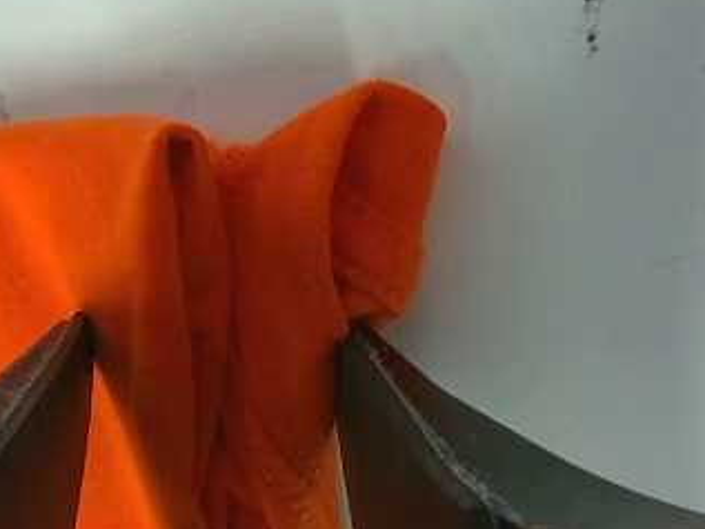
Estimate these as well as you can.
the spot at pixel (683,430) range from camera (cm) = 13.7
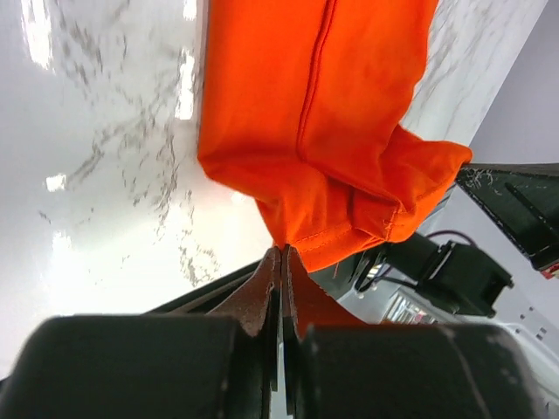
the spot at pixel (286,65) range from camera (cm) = 17.3
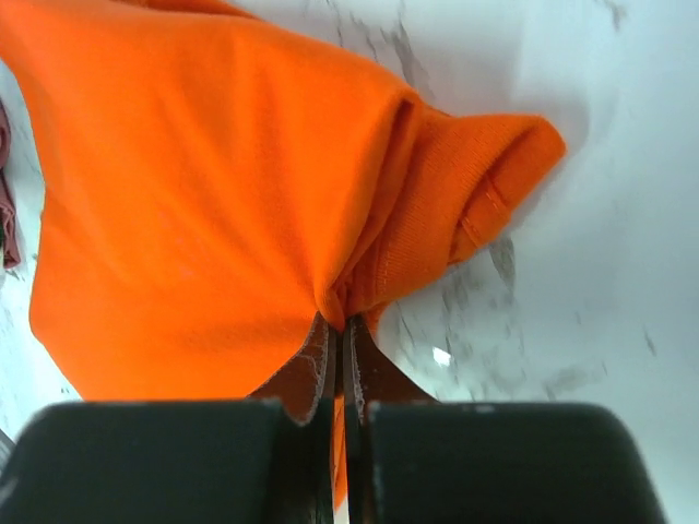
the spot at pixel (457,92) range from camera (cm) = 11.7
